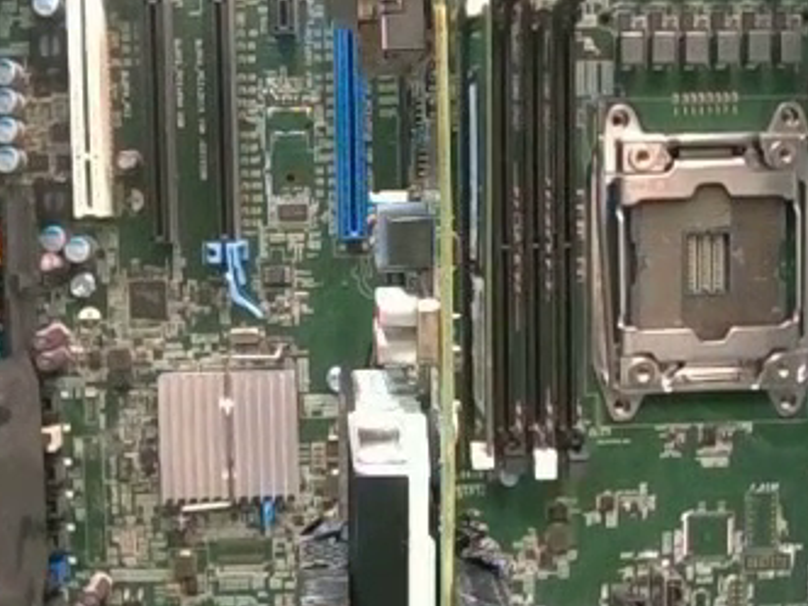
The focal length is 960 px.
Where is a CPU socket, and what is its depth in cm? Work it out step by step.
Position in the image: (707, 220)
Edge pixels: (705, 135), (705, 390)
Apparent size = 390 − 135 = 255 px
True size ≈ 8.3 cm
Distance from the camera = focal length × true size ÷ apparent size = 960 × 8.3 ÷ 255 = 31.2 cm
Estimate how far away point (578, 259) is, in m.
0.311
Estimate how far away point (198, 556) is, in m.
0.318
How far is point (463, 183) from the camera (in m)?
0.308
